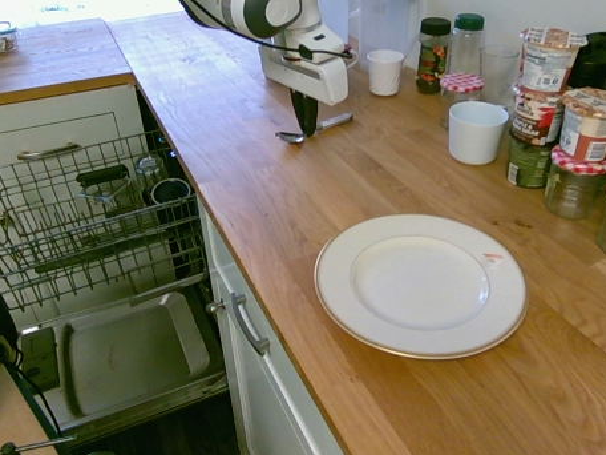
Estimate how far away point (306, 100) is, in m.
0.919
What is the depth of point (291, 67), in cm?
89.7
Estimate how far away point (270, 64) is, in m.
0.942
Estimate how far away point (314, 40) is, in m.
0.822
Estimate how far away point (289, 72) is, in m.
0.907
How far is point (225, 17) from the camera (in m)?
0.748
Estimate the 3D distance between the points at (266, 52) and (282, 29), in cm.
18.2
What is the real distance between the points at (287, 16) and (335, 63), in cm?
11.6
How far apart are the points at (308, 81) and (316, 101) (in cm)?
6.1
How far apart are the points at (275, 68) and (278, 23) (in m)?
0.191
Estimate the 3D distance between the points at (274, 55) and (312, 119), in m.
0.134
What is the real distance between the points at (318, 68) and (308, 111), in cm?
12.2
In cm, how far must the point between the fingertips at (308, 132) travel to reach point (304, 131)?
0.8
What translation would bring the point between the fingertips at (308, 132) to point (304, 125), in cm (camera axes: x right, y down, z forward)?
-0.7, -1.2, -0.9
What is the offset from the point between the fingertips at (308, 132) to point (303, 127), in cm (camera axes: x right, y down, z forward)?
-1.0, -0.9, -1.0
